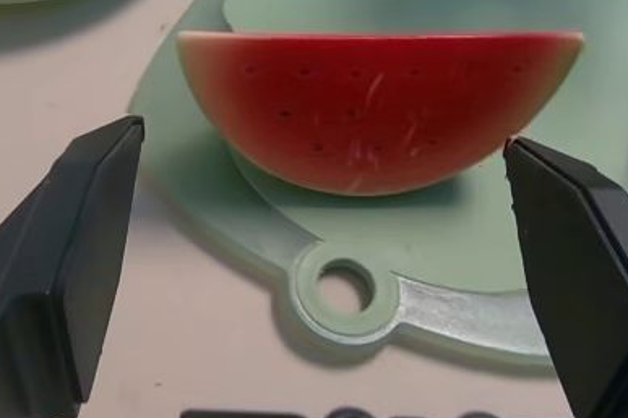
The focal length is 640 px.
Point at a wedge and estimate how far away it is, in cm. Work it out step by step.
Pixel: (382, 109)
Endpoints: (203, 113), (537, 114)
Span in the image = √((537 - 203)² + (114 - 113)²) = 334 px
Physical span ≈ 11.6 cm
Depth = focal length × physical span / span in the image = 640 × 11.6 / 334 = 22.2 cm
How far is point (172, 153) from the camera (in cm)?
24.7
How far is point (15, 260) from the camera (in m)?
0.084
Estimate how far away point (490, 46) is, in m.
0.203
